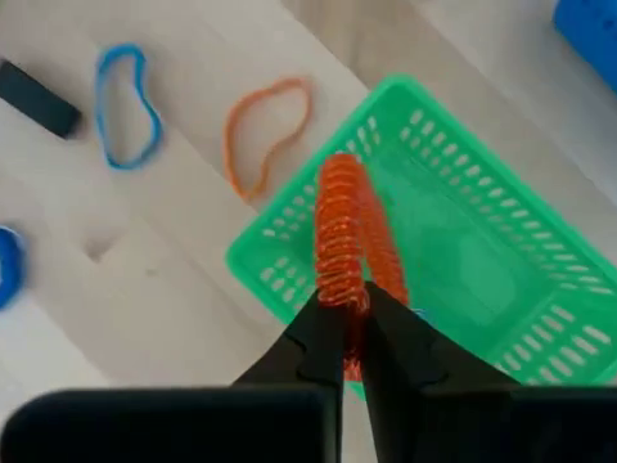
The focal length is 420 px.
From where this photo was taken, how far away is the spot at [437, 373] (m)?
0.062 meters
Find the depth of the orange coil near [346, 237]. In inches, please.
3.7 inches
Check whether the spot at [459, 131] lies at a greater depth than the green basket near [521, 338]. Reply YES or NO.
NO
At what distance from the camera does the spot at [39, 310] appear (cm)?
26.2 centimeters
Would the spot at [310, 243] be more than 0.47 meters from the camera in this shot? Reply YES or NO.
NO
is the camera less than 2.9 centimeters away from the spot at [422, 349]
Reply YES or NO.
NO
